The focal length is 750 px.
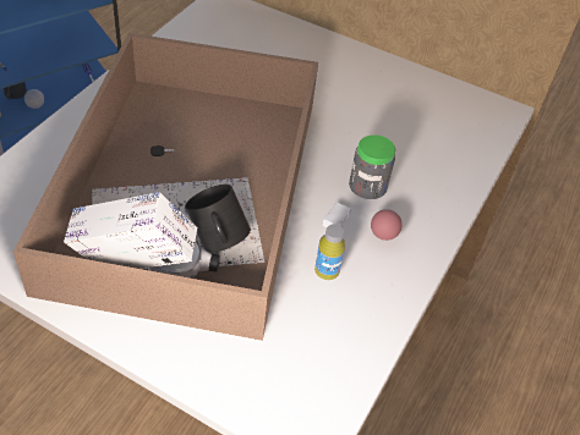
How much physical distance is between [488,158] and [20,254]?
93.8cm

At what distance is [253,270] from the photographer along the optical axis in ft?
4.282

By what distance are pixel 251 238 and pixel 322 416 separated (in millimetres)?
359

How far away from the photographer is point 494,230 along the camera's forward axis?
2273mm

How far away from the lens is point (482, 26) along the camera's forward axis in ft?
5.269

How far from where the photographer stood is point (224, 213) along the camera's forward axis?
1.254 meters

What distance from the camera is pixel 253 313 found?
116.2 cm

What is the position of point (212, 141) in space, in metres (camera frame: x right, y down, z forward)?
(-0.158, -0.155, 1.515)

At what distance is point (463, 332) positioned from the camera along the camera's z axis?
2.017m

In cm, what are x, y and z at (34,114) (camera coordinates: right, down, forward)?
(-75.8, -30.7, 219.4)

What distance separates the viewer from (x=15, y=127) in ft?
7.050

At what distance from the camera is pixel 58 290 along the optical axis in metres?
1.203

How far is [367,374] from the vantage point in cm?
119.2

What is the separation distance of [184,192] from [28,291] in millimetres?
345

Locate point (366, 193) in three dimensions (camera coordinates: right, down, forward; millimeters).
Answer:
(145, -45, 1428)

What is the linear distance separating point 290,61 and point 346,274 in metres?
0.474

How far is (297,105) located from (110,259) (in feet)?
1.975
